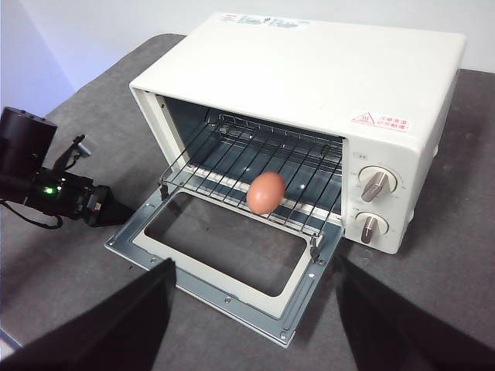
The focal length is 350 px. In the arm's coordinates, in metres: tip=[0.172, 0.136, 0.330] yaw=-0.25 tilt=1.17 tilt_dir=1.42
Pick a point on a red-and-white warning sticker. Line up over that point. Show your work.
Red-and-white warning sticker: pixel (380, 120)
Where the gripper would land: below the image
Offset right in the image ≈ 0.097 m
Offset up in the image ≈ 0.207 m
Image right, in the arm's axes = (cos(yaw), sin(yaw)) = (cos(-0.25), sin(-0.25)) = (0.969, -0.247)
Image up, in the arm's axes = (-sin(yaw), cos(yaw)) = (0.247, 0.969)
Move = offset right × image right + offset up × image up = 0.097 × (0.969, -0.247) + 0.207 × (0.247, 0.969) = (0.145, 0.177) m
Goal = tip + move = (0.172, 0.136) + (0.145, 0.177) = (0.317, 0.313) m
Length of the move = √(0.145² + 0.177²) = 0.229 m
Lined up before moving (within 0.02 m)? 0.229 ≥ 0.02, so no
